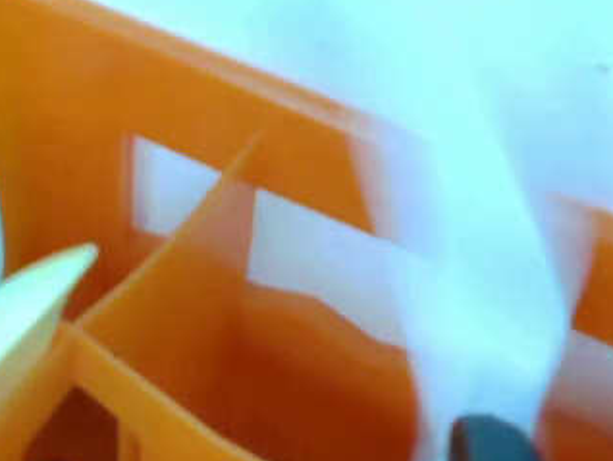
- pixel <342, 45> camera range (m): 0.232
- pixel <488, 37> camera range (m): 0.205
- pixel <130, 118> camera range (m): 0.257
- pixel <76, 12> camera range (m): 0.246
- pixel <47, 134> camera range (m): 0.270
- pixel <342, 74> camera range (m): 0.237
- depth to pixel <26, 203> (m): 0.286
